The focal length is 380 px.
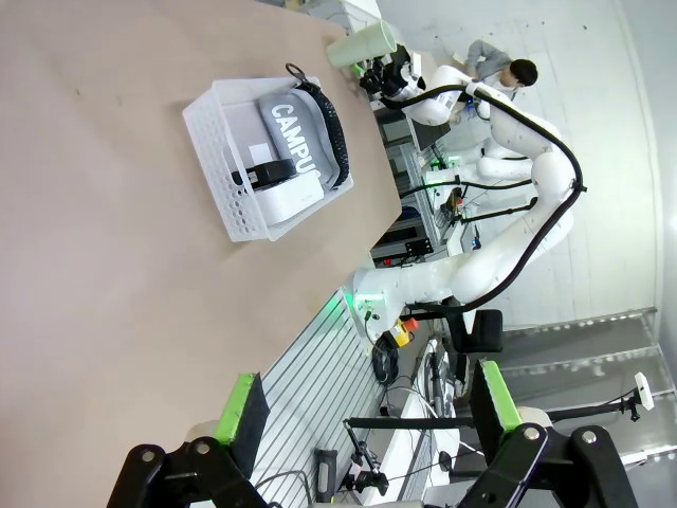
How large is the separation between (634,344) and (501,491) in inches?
143.88

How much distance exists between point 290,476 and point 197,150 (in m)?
0.665

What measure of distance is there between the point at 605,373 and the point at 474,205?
69.72 inches

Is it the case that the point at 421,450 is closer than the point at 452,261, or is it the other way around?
the point at 452,261

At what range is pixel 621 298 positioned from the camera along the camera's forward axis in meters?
2.883

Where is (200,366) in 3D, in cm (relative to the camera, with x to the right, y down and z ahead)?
(-16.8, 13.0, 43.4)

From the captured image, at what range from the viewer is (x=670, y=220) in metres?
2.337

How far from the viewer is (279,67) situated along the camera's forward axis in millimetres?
678

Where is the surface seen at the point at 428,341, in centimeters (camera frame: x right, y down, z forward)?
(30.9, 28.0, 127.3)

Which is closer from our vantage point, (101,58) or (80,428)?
(80,428)

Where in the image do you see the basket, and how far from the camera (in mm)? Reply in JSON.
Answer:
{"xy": [217, 148], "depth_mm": 453}

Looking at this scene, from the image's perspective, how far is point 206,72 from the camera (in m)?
0.505

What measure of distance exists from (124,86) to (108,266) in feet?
0.714

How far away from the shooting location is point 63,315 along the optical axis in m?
0.295

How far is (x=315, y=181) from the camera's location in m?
0.590

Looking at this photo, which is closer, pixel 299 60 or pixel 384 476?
pixel 299 60

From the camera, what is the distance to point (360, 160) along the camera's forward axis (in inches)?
36.76

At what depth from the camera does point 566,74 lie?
244.3cm
